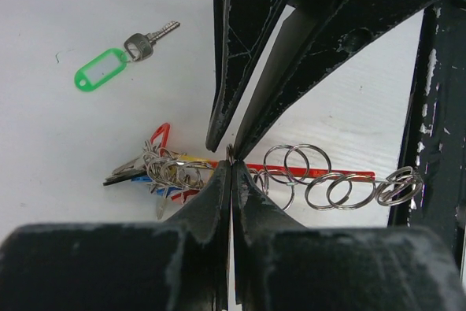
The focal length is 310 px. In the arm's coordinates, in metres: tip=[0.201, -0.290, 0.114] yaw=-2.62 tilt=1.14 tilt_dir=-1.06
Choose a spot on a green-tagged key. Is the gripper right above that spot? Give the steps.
Green-tagged key: at (104, 67)
Where the gripper would land: (231, 182)
Offset right in the image ~ -0.109 m
Offset up in the image ~ 0.098 m
Image right, in the arm's axes = (cos(yaw), sin(yaw)) = (cos(-2.62), sin(-2.62)) = (-0.867, -0.498)
Image up, in the arm's axes = (-sin(yaw), cos(yaw)) = (0.498, -0.867)
Move = offset right * image right + offset up * image up = -0.109 * (-0.867, -0.498) + 0.098 * (0.498, -0.867) = (0.143, -0.031) m
Target = tip + move = (0.201, -0.290) + (0.143, -0.031) = (0.344, -0.321) m
Distance to move = sqrt(0.143**2 + (-0.031)**2) = 0.146 m
Lined up (within 0.02 m)? 0.146 >= 0.02, so no
